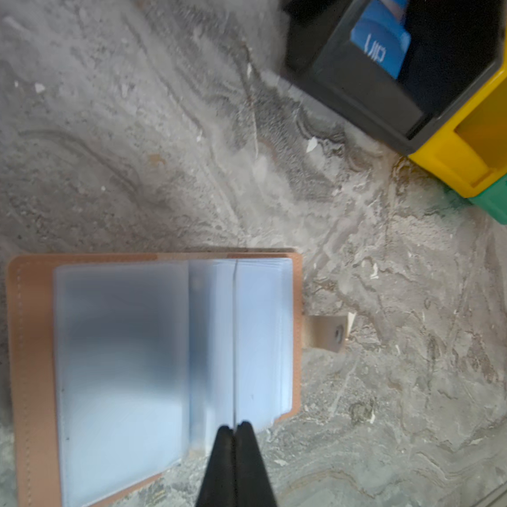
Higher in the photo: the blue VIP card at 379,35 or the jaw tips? The blue VIP card at 379,35.
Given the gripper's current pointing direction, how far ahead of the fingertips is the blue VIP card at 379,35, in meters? 0.188 m.
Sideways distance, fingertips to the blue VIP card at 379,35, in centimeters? Right: 10.4 cm.
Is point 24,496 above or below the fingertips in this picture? Below.
